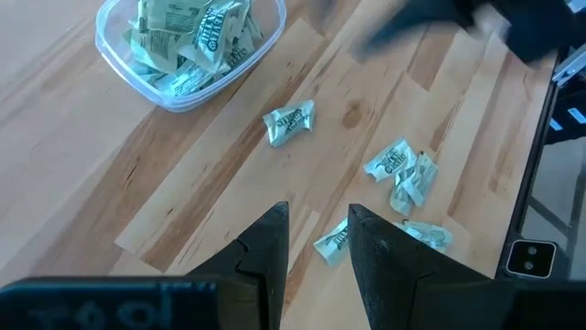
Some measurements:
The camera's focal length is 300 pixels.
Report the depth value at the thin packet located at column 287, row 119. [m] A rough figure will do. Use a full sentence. Seen from the camera, the thin packet located at column 287, row 119 lies at a depth of 0.29 m.
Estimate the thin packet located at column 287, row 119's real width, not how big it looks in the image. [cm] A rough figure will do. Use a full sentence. The width of the thin packet located at column 287, row 119 is 3 cm.
